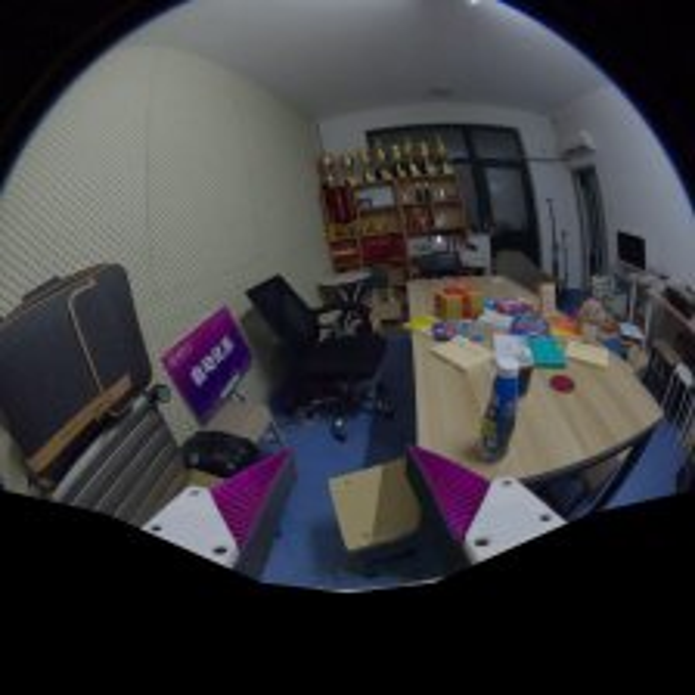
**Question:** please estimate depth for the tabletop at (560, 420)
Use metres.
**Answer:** That's 0.498 metres.

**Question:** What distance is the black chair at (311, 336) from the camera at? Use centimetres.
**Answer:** Estimated at 184.0 centimetres.

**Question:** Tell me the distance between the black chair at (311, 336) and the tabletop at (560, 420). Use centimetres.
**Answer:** Best guess: 157.2 centimetres.

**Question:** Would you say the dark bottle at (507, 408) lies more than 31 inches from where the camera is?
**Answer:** No

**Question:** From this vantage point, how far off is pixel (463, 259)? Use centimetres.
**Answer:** 307.8 centimetres or so.

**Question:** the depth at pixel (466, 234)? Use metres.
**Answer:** I'd estimate 3.006 metres.

